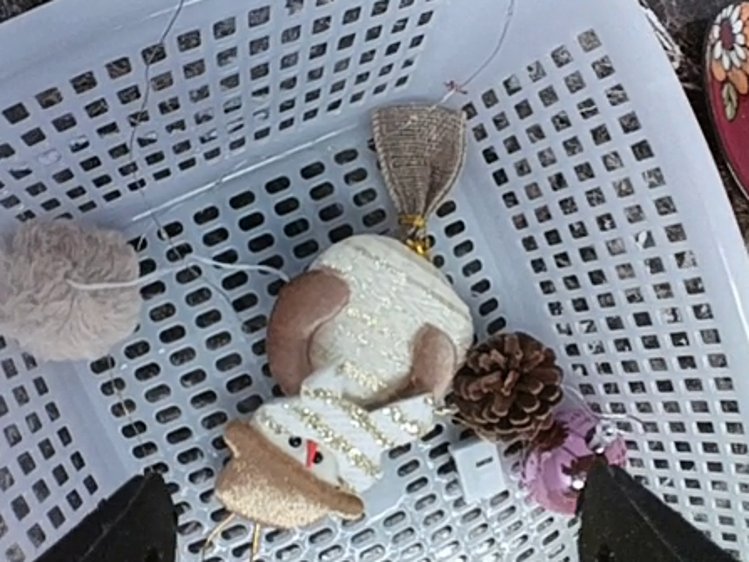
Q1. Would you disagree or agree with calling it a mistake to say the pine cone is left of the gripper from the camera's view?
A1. agree

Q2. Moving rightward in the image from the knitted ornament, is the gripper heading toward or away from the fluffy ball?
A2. away from

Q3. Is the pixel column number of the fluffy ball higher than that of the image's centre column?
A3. no

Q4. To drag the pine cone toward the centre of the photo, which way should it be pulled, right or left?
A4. left

